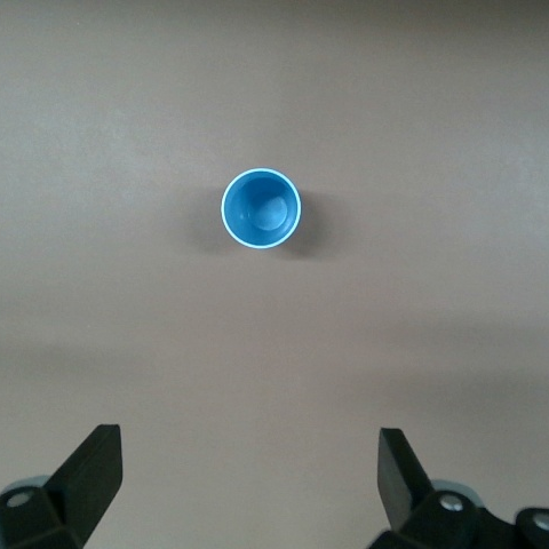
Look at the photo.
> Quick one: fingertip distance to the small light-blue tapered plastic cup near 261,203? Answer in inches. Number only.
15.9
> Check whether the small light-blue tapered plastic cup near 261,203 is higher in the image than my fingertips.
yes
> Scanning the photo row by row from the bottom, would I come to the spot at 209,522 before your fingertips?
yes
